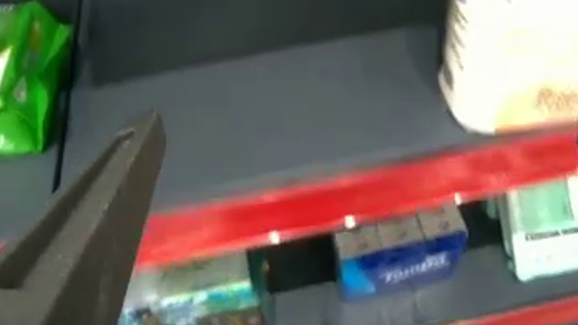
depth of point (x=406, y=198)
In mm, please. Roughly 385 millimetres from the viewpoint.
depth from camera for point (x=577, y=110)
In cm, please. 35.6 centimetres.
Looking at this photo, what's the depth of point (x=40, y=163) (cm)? The camera is 42.2 centimetres from point (x=40, y=163).
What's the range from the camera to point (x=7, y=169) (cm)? Its depth is about 42.3 centimetres.
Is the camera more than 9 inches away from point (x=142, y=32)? yes
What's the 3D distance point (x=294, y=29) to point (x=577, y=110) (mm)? Just about 245 millimetres.
